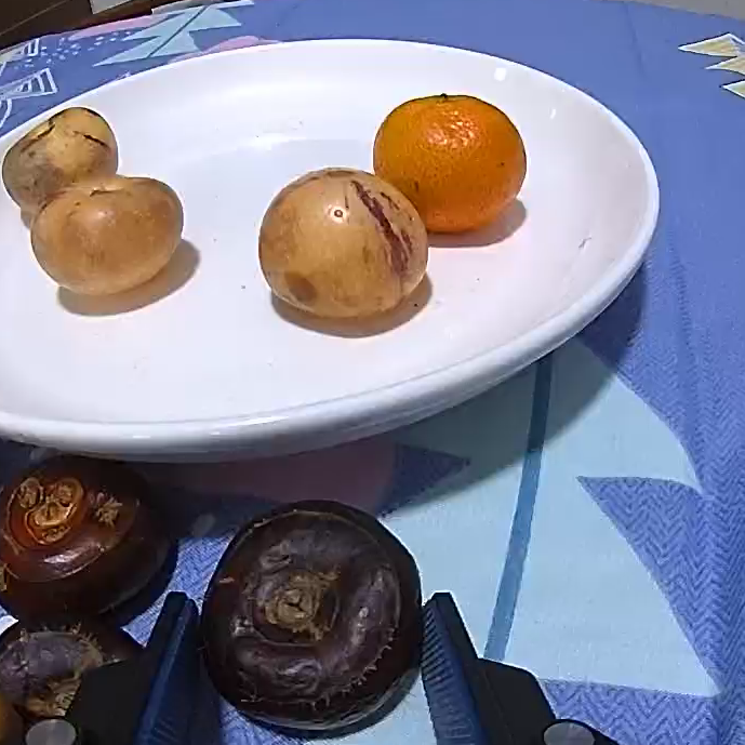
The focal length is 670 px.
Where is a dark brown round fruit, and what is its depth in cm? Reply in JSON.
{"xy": [313, 612], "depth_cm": 11.2}
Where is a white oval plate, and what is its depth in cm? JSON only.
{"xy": [522, 344], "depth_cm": 12.2}
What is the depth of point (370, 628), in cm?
11.0
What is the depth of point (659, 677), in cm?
11.3
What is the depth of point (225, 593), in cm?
11.6
